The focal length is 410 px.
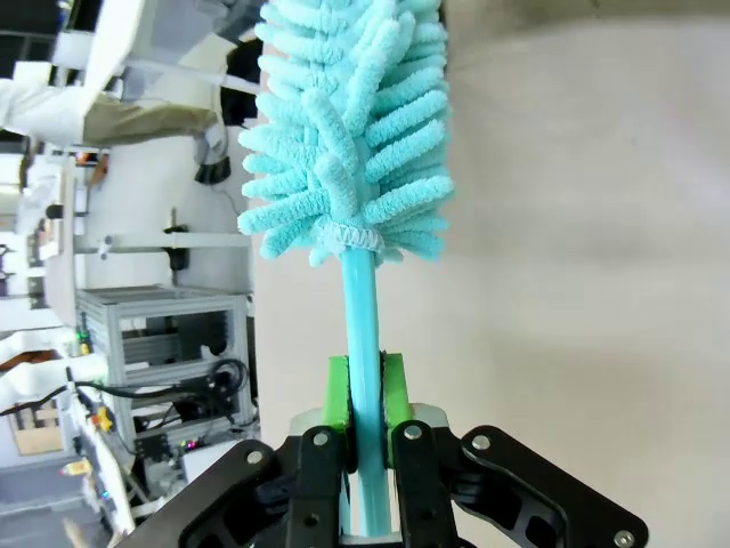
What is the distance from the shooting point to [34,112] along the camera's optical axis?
1.327 meters

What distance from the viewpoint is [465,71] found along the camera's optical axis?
0.241 m

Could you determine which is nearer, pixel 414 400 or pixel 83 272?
pixel 414 400

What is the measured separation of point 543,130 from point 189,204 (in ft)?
8.173

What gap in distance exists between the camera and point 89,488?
1.776m

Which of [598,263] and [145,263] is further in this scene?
[145,263]

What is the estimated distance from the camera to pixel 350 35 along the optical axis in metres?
0.116

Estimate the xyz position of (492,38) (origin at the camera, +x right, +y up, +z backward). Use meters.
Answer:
(0.079, 0.155, -0.226)

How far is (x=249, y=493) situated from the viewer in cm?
9.3

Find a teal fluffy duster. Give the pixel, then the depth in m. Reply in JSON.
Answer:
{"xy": [347, 126], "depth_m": 0.116}

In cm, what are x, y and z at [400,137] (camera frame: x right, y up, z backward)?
(1.0, 4.4, -12.2)

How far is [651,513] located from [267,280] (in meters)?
0.363

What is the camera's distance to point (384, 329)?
0.297m

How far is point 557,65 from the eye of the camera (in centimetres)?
20.2

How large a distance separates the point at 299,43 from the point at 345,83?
0.86 inches

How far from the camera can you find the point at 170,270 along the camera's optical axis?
101.12 inches

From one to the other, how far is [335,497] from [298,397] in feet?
0.966

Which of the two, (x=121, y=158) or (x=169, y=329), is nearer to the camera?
(x=169, y=329)
